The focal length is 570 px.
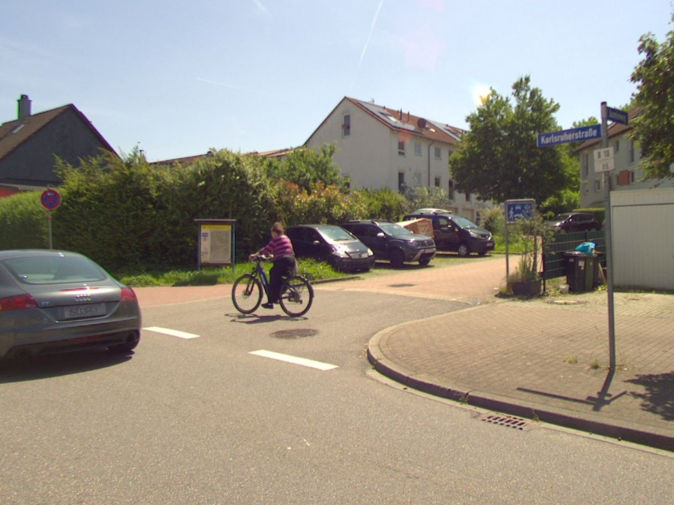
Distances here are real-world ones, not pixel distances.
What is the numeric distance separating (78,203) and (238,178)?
4964 mm

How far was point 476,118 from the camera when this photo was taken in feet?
141

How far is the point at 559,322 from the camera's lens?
8751 millimetres

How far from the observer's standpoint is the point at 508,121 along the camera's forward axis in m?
41.0

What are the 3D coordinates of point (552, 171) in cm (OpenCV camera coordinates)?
(1557, -567, 3968)

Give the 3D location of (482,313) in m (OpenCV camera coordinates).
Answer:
(2.57, 1.04, 9.89)

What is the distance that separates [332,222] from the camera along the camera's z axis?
22.8m

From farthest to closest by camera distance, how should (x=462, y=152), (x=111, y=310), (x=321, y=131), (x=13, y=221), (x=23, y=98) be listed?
1. (x=321, y=131)
2. (x=462, y=152)
3. (x=23, y=98)
4. (x=13, y=221)
5. (x=111, y=310)

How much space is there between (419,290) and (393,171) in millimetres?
35917

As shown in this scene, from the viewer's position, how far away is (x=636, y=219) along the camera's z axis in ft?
44.7

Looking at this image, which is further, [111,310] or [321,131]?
[321,131]

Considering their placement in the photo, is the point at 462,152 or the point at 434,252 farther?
the point at 462,152

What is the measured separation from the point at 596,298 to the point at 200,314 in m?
8.12

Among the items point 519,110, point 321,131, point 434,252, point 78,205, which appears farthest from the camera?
point 321,131

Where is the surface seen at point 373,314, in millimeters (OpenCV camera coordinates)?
(679, 1105, 10467)

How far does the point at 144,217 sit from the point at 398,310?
10.6m

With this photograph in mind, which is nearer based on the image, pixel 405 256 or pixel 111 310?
pixel 111 310

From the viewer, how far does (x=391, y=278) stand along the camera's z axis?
55.4ft

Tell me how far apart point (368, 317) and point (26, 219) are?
16726 millimetres

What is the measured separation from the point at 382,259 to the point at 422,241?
1.63 m

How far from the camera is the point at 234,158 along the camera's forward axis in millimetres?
19502

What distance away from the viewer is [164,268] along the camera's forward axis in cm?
1860

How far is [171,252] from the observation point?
1888cm
